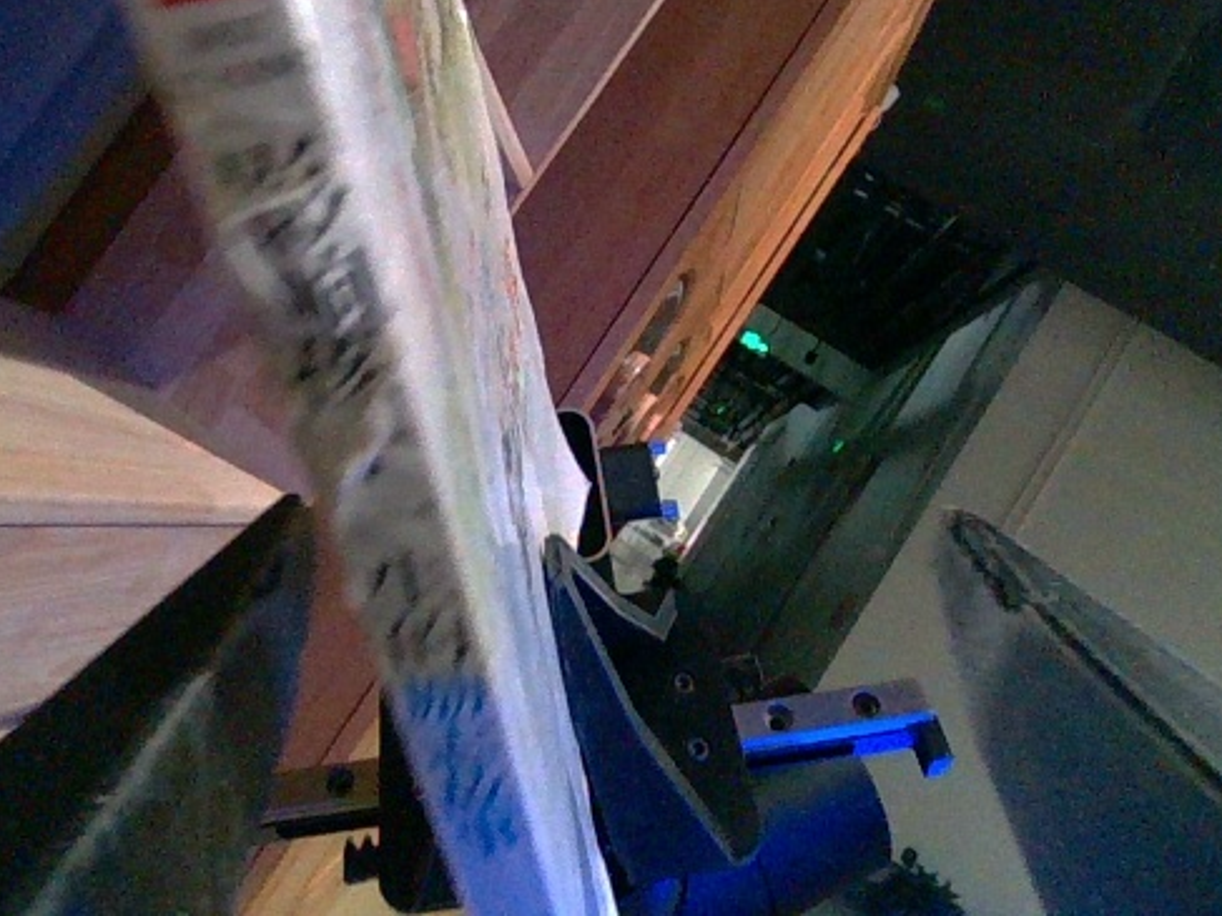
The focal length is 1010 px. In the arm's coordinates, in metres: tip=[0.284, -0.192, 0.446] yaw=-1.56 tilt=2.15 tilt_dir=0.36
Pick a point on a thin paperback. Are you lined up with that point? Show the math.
Thin paperback: pixel (337, 287)
Where the gripper would land if lowered straight down: (464, 833)
Gap right in the image ≈ -0.031 m
Gap up in the image ≈ -0.032 m, after correcting for the viewing angle (in raw pixels, the point is above the landing spot)
Image right, in the arm's axes = (cos(yaw), sin(yaw)) = (cos(-1.56), sin(-1.56)) = (0.011, -1.000)
Image up, in the arm's axes = (-sin(yaw), cos(yaw)) = (1.000, 0.011)
Move = gap right × image right + gap up × image up = -0.031 × (0.011, -1.000) + (-0.032) × (1.000, 0.011) = (-0.032, 0.031) m
Target = tip + move = (0.284, -0.192) + (-0.032, 0.031) = (0.252, -0.161) m
Length of the move = √((-0.032)² + 0.031²) = 0.045 m
Lined up (within 0.02 m)? 0.045 ≥ 0.02, so no
